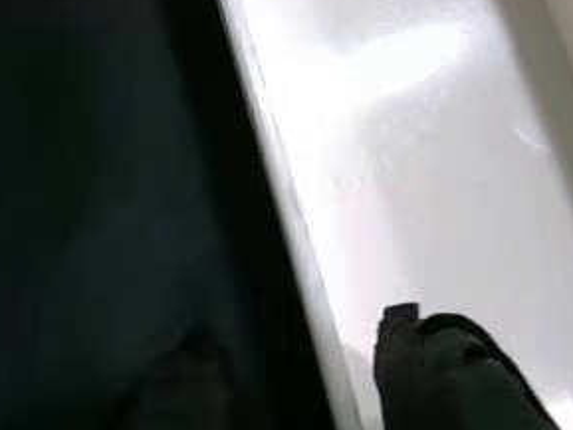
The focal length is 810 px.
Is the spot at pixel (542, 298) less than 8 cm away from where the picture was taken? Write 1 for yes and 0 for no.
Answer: 0
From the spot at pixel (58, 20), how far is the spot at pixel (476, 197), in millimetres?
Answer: The spot at pixel (476, 197) lies at a distance from the spot at pixel (58, 20) of about 82 mm.
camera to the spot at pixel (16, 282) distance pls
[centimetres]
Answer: The spot at pixel (16, 282) lies at roughly 12.7 cm from the camera.
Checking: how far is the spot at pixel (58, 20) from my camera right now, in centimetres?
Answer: In this image, the depth of the spot at pixel (58, 20) is roughly 14.7 cm.
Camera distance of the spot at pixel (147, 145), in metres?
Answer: The spot at pixel (147, 145) is at a depth of 0.136 m.
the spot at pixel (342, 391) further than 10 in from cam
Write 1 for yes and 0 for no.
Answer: 0
